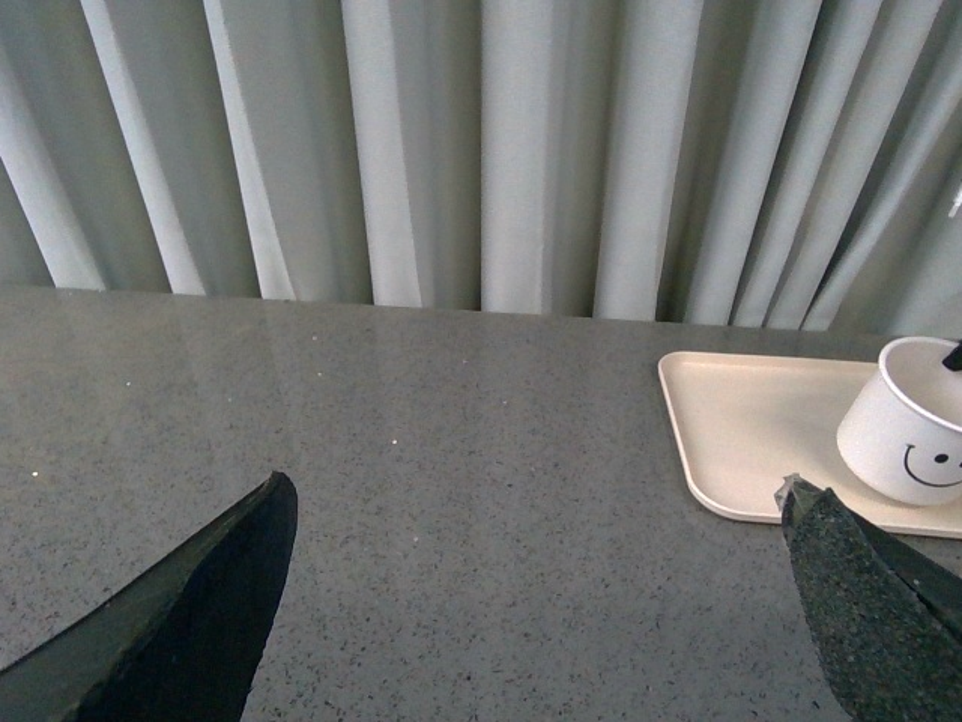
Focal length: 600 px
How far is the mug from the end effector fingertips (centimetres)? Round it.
38 cm from the fingertips.
